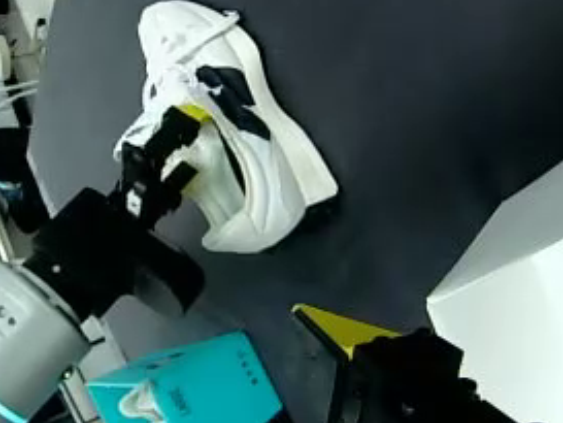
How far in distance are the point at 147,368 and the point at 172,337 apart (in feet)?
0.477

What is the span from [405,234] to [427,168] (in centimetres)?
6.2

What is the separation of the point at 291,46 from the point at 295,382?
0.403 metres

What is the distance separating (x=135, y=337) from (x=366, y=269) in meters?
0.684

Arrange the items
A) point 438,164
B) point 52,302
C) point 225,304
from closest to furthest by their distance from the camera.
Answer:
1. point 52,302
2. point 438,164
3. point 225,304

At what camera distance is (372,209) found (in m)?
0.383

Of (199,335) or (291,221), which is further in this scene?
(199,335)

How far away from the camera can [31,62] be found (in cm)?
295.8

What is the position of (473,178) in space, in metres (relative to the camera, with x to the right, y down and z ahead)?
(0.148, -0.019, 0.308)

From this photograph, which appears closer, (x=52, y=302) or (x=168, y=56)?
(x=52, y=302)

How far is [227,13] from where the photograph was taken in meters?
0.389

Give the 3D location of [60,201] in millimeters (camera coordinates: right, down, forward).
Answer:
(-557, -18, 1007)

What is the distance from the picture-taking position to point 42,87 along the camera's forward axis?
0.863 metres

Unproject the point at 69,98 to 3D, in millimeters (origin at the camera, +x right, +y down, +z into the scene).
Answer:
(-415, -224, 765)

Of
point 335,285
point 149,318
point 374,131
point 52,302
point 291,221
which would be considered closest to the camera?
point 52,302

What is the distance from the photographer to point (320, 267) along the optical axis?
0.449m

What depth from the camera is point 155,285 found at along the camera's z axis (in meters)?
0.292

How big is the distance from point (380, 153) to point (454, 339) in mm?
195

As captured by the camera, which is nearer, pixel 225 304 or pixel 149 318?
pixel 225 304

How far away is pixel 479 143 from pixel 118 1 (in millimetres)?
506

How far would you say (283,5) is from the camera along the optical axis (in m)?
0.364

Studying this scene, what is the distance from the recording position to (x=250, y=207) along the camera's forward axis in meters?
0.365

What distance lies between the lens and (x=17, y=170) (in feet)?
7.390
